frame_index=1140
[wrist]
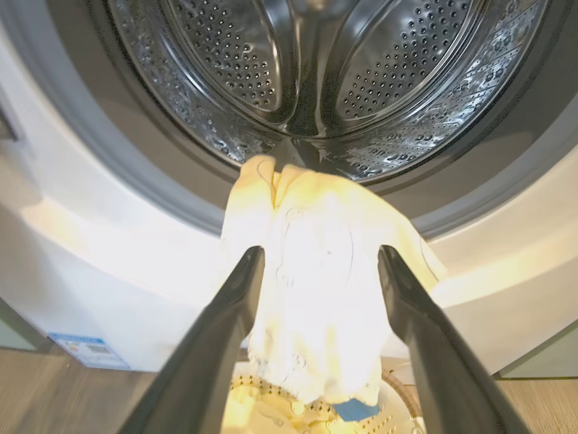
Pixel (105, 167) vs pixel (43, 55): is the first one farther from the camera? Yes
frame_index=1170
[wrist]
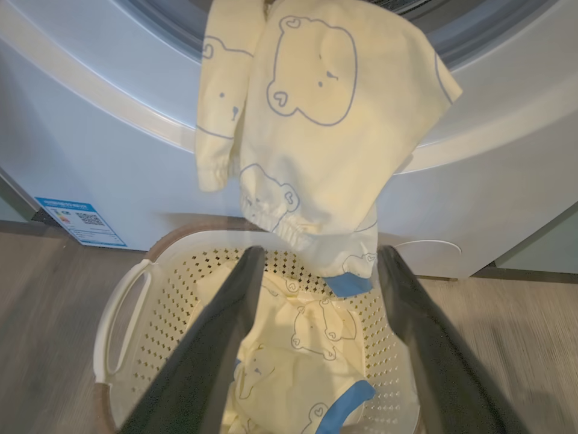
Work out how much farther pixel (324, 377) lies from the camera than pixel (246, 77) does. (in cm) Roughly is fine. ~15 centimeters
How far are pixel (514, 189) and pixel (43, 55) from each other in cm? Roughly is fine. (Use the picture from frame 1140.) ~29 centimeters
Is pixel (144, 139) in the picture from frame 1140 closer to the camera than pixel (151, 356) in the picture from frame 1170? Yes
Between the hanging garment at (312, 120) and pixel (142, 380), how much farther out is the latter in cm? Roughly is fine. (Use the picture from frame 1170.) ~12 centimeters
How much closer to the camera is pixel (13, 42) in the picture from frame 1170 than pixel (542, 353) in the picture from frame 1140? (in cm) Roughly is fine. 13 centimeters
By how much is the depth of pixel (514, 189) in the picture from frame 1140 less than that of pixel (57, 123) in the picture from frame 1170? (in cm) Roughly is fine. 8 centimeters
